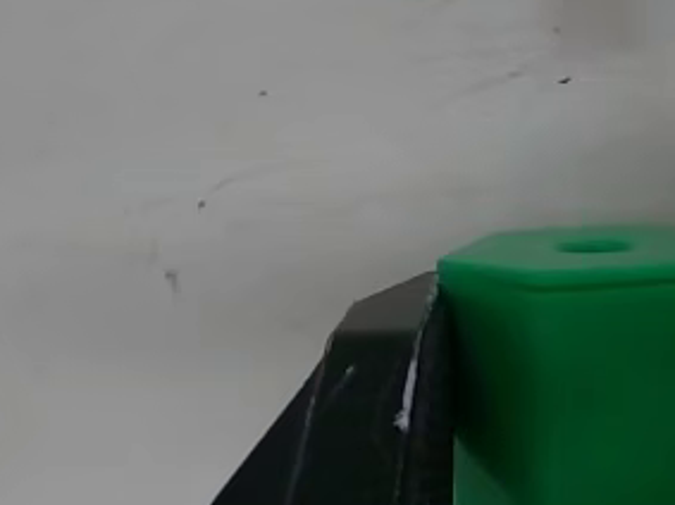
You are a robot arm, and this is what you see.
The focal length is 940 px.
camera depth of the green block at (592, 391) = 3 in
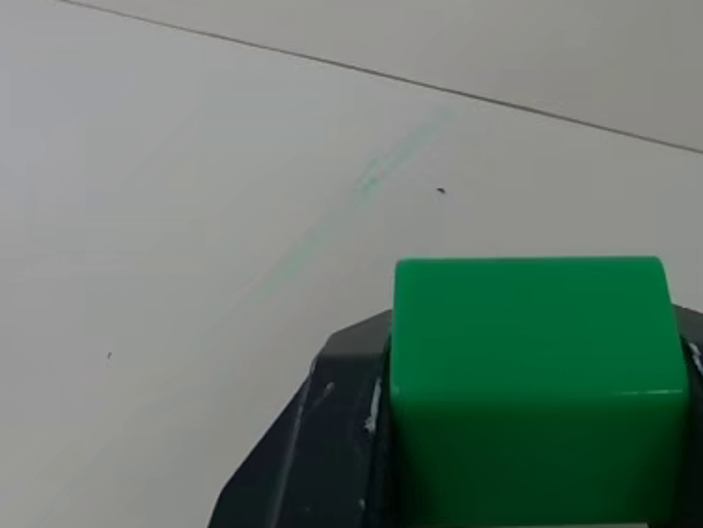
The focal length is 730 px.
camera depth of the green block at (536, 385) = 3 in
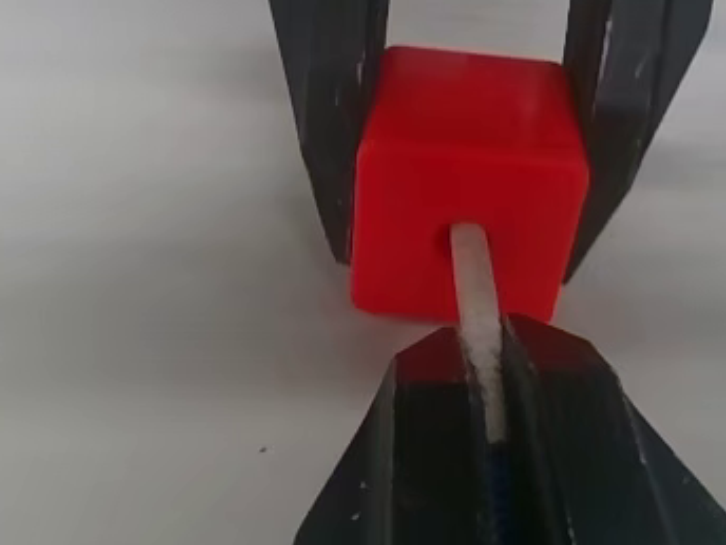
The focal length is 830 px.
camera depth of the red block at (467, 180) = 4 in
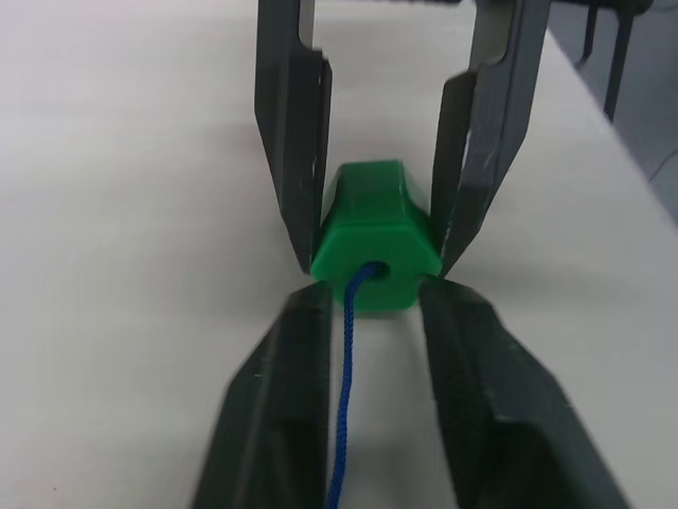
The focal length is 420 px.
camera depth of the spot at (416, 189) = 4 in
